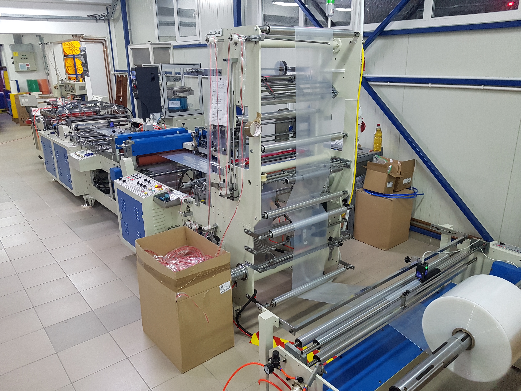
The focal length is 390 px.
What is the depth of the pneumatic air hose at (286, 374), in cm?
166.0
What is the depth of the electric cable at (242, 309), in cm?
268.2
